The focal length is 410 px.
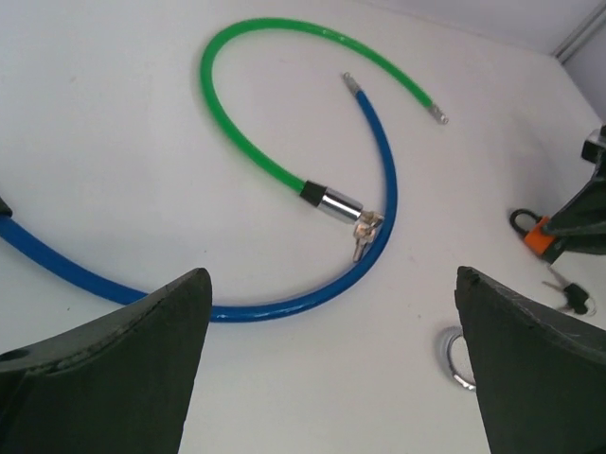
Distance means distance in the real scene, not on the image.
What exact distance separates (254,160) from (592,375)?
34.1 cm

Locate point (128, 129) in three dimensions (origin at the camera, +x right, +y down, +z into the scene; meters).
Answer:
(-0.149, -0.084, 0.363)

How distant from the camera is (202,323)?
141mm

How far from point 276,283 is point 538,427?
259 millimetres

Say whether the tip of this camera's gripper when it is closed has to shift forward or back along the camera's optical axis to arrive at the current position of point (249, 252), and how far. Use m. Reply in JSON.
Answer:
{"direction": "forward", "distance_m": 0.191}

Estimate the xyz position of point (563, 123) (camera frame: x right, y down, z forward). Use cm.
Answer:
(45.9, -18.3, 67.6)

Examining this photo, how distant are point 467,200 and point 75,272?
0.402 meters

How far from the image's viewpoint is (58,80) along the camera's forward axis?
366 mm

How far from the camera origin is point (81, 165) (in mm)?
332

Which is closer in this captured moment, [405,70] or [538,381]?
[538,381]

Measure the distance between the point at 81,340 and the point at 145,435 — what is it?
30mm

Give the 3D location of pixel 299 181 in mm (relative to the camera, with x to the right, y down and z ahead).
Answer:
(-2, -43, 380)

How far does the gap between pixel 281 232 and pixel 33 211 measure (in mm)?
181

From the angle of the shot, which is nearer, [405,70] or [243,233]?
[243,233]

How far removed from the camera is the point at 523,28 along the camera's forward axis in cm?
77.0

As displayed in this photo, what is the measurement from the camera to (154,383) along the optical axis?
0.343ft

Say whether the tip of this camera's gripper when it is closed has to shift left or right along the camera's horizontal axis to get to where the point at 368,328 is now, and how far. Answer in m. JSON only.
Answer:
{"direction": "right", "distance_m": 0.044}

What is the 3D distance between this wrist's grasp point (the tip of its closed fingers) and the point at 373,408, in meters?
0.202

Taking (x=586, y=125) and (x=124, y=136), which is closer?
(x=124, y=136)

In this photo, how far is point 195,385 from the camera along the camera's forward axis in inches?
10.83

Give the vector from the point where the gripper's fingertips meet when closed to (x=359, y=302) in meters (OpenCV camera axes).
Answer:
(0.038, 0.047, 0.201)

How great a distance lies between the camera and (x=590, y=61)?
804 mm

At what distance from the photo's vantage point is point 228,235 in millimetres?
341

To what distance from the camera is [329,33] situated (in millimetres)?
542

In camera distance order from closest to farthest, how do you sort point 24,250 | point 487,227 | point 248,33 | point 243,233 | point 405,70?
point 24,250 → point 243,233 → point 487,227 → point 248,33 → point 405,70

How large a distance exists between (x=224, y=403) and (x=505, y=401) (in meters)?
0.214

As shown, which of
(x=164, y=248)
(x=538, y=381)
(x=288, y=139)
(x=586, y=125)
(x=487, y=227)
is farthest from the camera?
(x=586, y=125)
